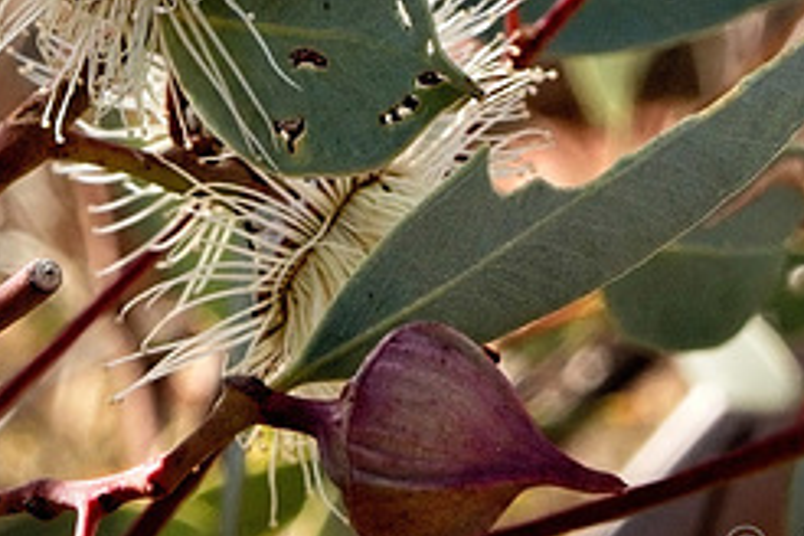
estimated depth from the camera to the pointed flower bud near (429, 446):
10 inches
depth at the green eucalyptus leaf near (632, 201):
11 inches
